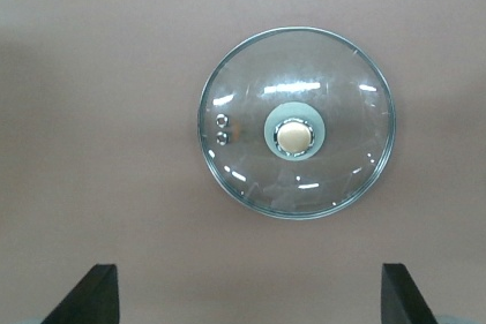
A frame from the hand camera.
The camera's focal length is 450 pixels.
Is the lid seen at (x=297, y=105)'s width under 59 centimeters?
Yes.
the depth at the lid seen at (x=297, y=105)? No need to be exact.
About 53 centimeters.
